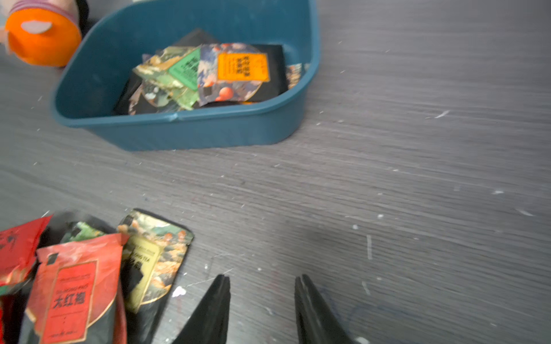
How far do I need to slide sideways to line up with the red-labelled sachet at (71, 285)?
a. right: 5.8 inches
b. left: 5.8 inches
b
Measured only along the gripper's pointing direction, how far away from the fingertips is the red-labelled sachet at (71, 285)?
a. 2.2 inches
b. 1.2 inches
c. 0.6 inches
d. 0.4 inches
b
